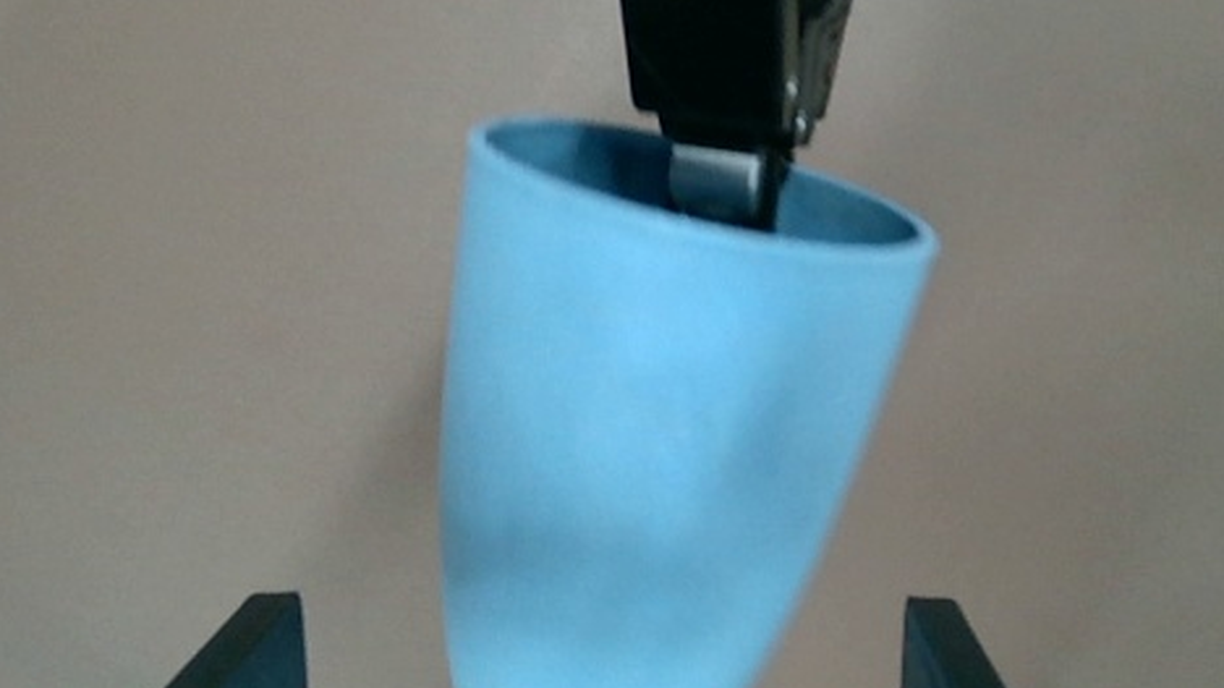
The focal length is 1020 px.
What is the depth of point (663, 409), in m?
0.269
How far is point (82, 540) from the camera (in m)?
0.556
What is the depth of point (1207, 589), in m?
0.616
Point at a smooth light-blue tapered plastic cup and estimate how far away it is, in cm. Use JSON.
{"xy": [668, 380], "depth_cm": 26.7}
